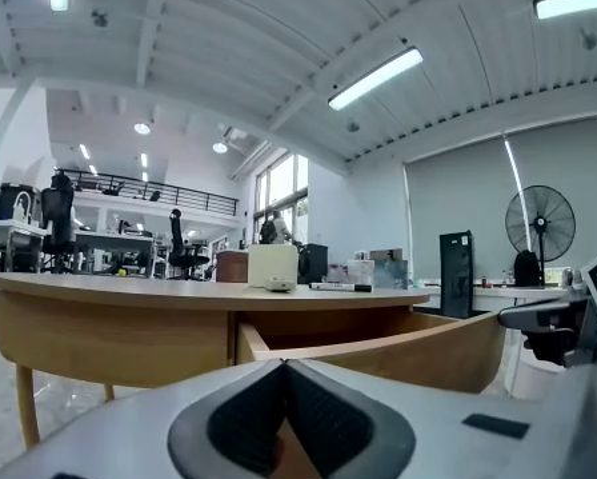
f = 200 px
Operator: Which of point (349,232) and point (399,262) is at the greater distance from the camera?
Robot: point (349,232)
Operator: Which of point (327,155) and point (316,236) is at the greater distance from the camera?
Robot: point (316,236)
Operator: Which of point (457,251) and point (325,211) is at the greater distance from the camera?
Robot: point (325,211)
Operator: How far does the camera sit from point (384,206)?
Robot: 12 ft
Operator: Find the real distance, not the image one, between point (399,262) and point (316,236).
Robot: 8 ft
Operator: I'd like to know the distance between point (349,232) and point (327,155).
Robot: 5 ft
